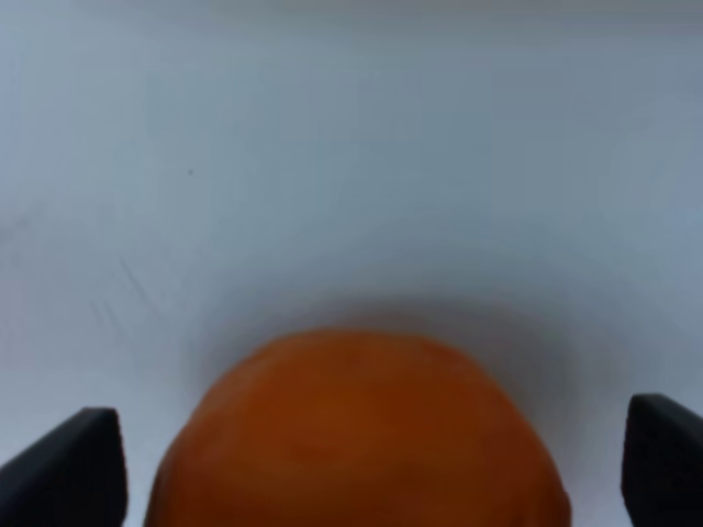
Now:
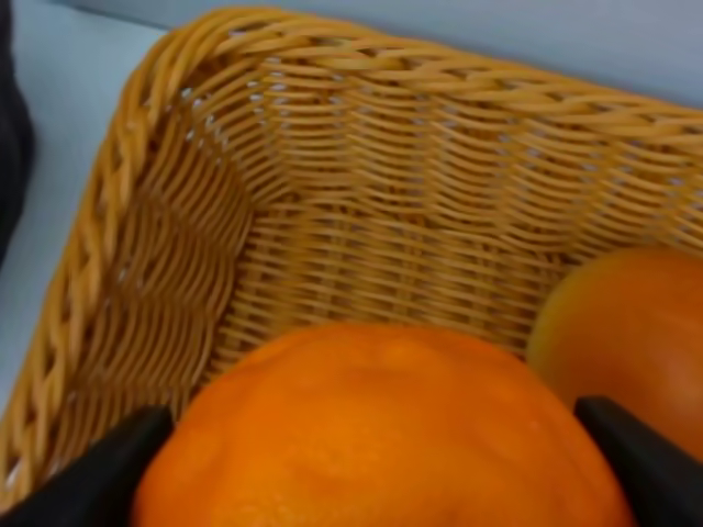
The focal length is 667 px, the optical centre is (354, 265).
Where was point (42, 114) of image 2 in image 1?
out of view
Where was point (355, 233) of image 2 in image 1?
out of view
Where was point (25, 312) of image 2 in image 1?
out of view
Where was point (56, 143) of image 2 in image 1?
out of view
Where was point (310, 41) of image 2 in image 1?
out of view
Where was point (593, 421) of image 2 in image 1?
on the gripper
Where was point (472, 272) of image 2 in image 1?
out of view
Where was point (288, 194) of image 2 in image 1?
out of view
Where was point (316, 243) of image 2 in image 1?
out of view
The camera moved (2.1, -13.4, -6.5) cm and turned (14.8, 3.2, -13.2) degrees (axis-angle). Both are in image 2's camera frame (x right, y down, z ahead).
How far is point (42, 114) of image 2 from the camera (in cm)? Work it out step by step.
Match in image 1: out of view, so can't triangulate
Depth ≈ 26.0 cm
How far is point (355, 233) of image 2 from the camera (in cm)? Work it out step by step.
Match in image 1: out of view, so can't triangulate
Depth ≈ 23.7 cm
